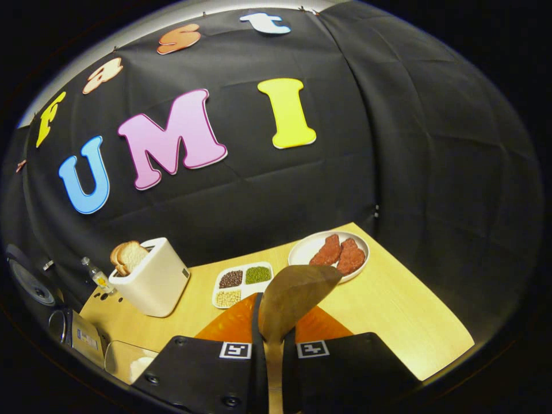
Measured from the camera, the spot at pixel [162, 244] is 423 mm away.
Measured from the camera, the spot at pixel [297, 177] is 642 mm away.
Measured from the camera, the spot at pixel [422, 199] is 552 mm away.
Measured from the camera, the spot at pixel [383, 289] is 289 mm away.
Measured from the camera, the spot at pixel [291, 203] is 665 mm away.
Measured from the camera, the spot at pixel [286, 186] is 641 mm away.
Along the camera's viewing axis, the spot at pixel [230, 266] is 520 mm out.
Going straight from the spot at pixel [422, 199] to the spot at pixel [297, 177] covers 509 mm.
